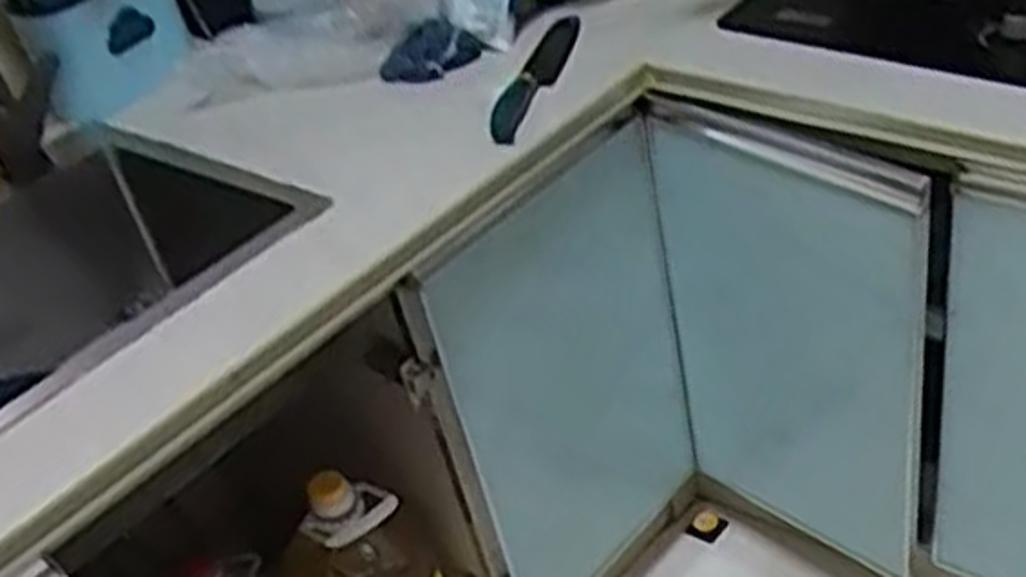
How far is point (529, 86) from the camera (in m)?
1.218
